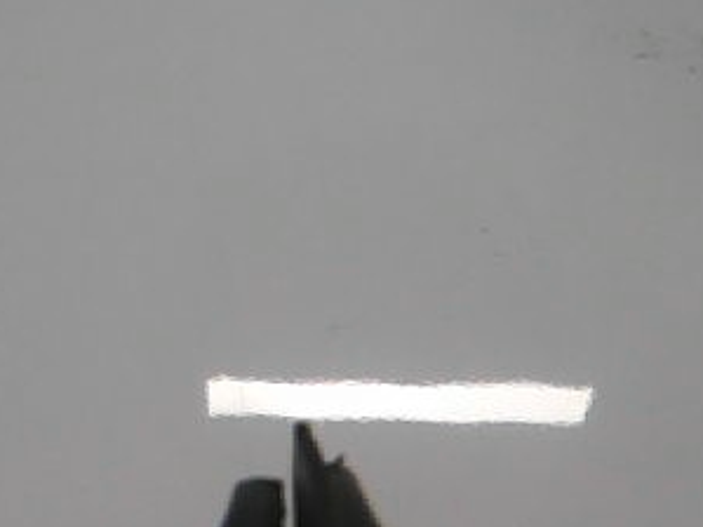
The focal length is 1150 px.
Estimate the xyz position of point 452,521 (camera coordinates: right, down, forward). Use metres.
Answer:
(0.029, 0.074, 0.337)

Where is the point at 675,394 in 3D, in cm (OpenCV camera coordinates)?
(9.4, 3.8, 34.6)

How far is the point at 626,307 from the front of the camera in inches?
13.78

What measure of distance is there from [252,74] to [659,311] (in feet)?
0.467

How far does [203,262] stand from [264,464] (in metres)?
0.063

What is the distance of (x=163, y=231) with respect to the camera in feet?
1.147

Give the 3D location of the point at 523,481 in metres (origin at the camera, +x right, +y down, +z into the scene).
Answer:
(0.049, 0.063, 0.340)

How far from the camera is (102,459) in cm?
33.7

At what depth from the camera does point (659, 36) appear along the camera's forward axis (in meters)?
0.367

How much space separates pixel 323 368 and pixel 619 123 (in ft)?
0.387

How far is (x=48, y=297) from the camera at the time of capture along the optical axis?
1.131 ft

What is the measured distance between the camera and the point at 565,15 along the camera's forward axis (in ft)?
1.204

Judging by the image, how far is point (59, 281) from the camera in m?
0.346

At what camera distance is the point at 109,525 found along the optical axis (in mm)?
334

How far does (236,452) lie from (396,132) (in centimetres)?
10.9

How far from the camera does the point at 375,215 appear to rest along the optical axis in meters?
0.353

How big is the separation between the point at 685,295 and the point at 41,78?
8.15 inches
